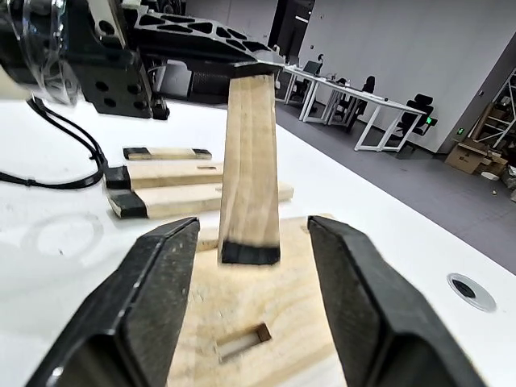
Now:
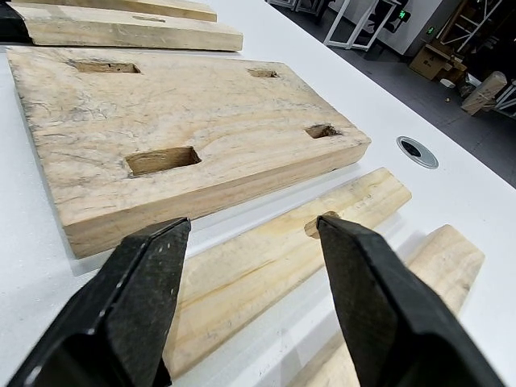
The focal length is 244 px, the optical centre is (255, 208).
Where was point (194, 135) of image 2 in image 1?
[265, 308]
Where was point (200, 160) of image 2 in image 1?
[271, 338]
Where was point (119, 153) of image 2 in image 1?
[212, 337]
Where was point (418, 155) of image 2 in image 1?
[473, 296]
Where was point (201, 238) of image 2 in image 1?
out of view
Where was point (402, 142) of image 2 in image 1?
[453, 280]
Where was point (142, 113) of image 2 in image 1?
[227, 290]
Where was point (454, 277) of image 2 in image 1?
out of view
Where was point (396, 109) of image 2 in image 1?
[440, 239]
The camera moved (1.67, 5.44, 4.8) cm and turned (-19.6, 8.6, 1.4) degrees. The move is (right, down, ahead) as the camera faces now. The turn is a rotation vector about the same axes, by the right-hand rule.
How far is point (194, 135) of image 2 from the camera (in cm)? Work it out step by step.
Match in image 1: (265, 308)
Lens distortion: small
Without the rotation = (265, 308) rotated by (19.6, -8.6, -1.4) degrees = (230, 220)
Disparity in y = 220 - 135 = 85 px
Pixels from centre = 220 - 208 = 12 px
Depth = (focal length · move down - pixels from centre · move ahead) / disparity = (244 · 5.44 - 12 · 4.8) / 85 = (1327.36 - 57.6) / 85 = 1269.76 / 85 = 14.9 cm
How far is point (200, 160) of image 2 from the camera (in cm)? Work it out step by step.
Match in image 1: (271, 338)
Lens distortion: small
Without the rotation = (271, 338) rotated by (19.6, -8.6, -1.4) degrees = (236, 244)
Disparity in y = 244 - 160 = 84 px
Pixels from centre = 244 - 208 = 36 px
Depth = (focal length · move down - pixels from centre · move ahead) / disparity = (244 · 5.44 - 36 · 4.8) / 84 = (1327.36 - 172.8) / 84 = 1154.56 / 84 = 13.7 cm
